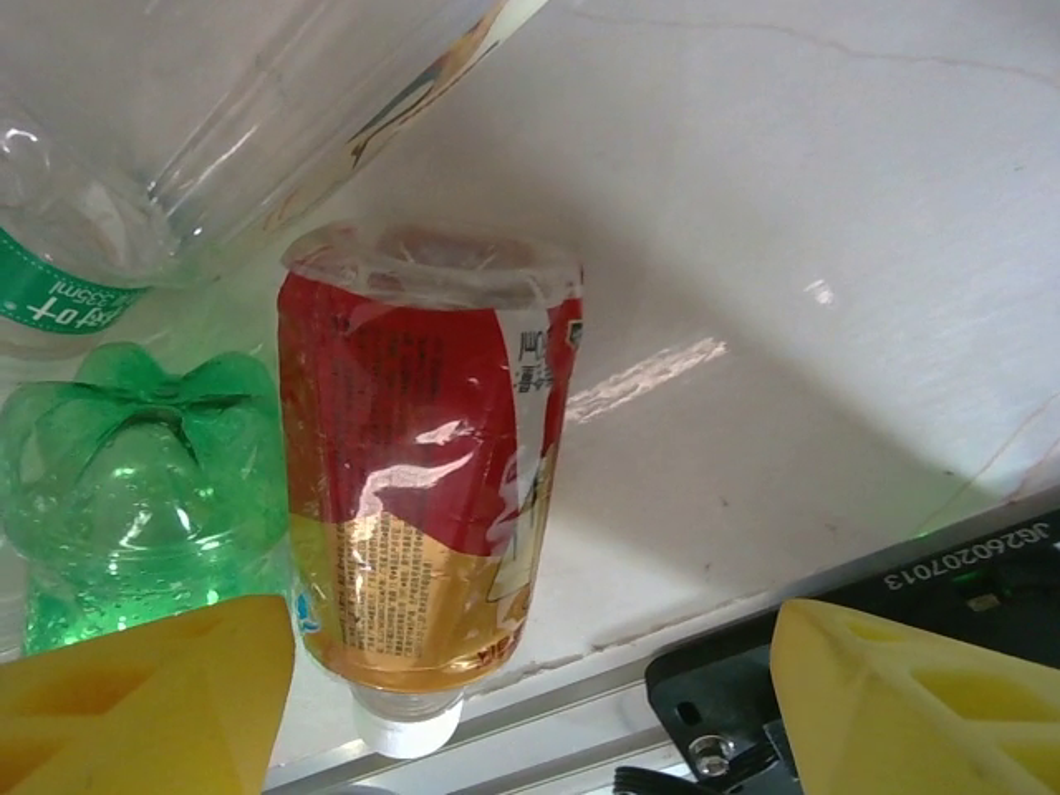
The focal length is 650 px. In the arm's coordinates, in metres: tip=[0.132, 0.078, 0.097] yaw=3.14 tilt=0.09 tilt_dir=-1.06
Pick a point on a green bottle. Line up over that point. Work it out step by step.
Green bottle: at (141, 456)
Spot straight below the gripper: (544, 498)
Offset right in the picture ≈ -0.081 m
Offset up in the picture ≈ 0.007 m
Picture right, in the arm's axes = (cos(yaw), sin(yaw)) = (cos(3.14), sin(3.14)) = (-1.000, 0.002)
Picture up, in the arm's axes = (-sin(yaw), cos(yaw)) = (-0.002, -1.000)
Move = offset right × picture right + offset up × picture up = -0.081 × (-1.000, 0.002) + 0.007 × (-0.002, -1.000) = (0.081, -0.007) m
New position = tip + move = (0.132, 0.078) + (0.081, -0.007) = (0.213, 0.071) m
Distance to move = √(0.081² + (-0.007)²) = 0.081 m
Lined up before moving (within 0.02 m)? 0.081 ≥ 0.02, so no
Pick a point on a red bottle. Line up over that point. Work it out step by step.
Red bottle: at (423, 481)
Spot straight below the gripper: (544, 498)
Offset right in the picture ≈ -0.021 m
Offset up in the picture ≈ 0.009 m
Picture right, in the arm's axes = (cos(yaw), sin(yaw)) = (cos(3.14), sin(3.14)) = (-1.000, 0.002)
Picture up, in the arm's axes = (-sin(yaw), cos(yaw)) = (-0.002, -1.000)
Move = offset right × picture right + offset up × picture up = -0.021 × (-1.000, 0.002) + 0.009 × (-0.002, -1.000) = (0.021, -0.009) m
New position = tip + move = (0.132, 0.078) + (0.021, -0.009) = (0.153, 0.069) m
Distance to move = √(0.021² + (-0.009)²) = 0.023 m
Lined up before moving (within 0.02 m)? 0.023 ≥ 0.02, so no
